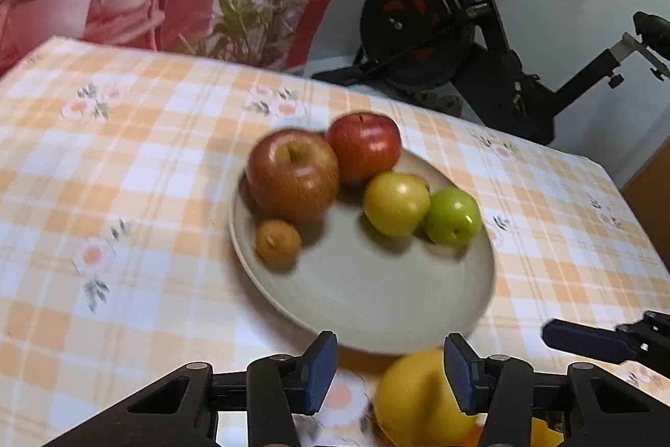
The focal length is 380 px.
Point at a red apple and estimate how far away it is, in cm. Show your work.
Location: (292, 170)
Edge pixels: (247, 175), (338, 175)
Size in the image = 338 − 247 = 91 px
Actual size ≈ 5.8 cm
Depth = focal length × actual size / size in the image = 380 × 5.8 / 91 = 24.2 cm
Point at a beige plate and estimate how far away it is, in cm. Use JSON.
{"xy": [386, 295], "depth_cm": 25.9}
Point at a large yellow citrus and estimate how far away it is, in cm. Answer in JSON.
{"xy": [415, 404], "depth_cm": 17.5}
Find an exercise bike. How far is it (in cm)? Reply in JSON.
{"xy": [420, 17], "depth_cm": 114.8}
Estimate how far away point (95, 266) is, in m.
0.190
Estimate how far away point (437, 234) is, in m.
0.287
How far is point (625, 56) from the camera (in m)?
0.847
